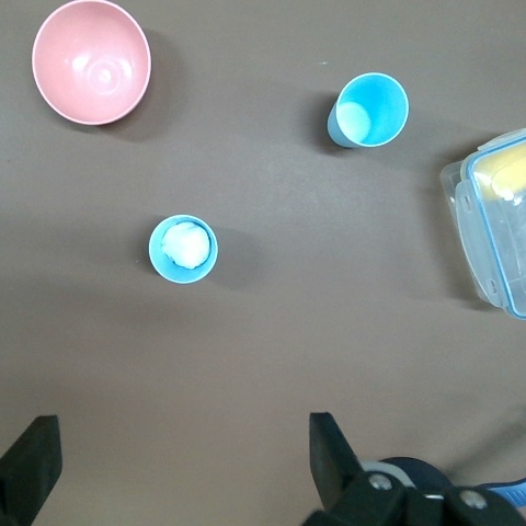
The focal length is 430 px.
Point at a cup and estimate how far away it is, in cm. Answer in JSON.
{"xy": [368, 115], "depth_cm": 52.3}
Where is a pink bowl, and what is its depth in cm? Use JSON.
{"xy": [91, 57], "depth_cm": 51.4}
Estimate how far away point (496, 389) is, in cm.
57.7
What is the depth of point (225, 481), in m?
0.604
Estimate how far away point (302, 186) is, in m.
0.543
